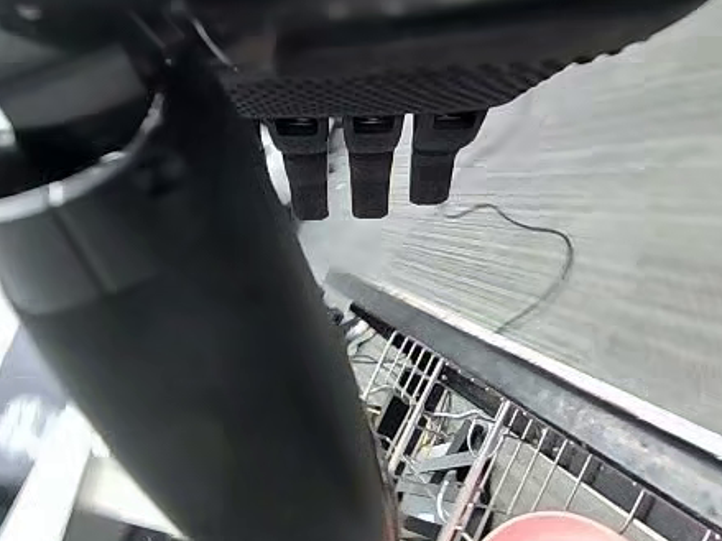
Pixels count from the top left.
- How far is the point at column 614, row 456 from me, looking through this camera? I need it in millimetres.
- Roughly 305 mm.
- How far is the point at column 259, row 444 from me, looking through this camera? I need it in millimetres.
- Roughly 72 mm.
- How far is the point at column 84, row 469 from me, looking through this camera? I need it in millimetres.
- Roughly 534 mm.
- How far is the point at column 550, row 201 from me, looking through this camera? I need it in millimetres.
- Roughly 1221 mm.
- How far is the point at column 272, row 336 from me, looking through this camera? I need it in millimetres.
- Roughly 68 mm.
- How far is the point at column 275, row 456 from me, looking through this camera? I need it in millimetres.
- Roughly 75 mm.
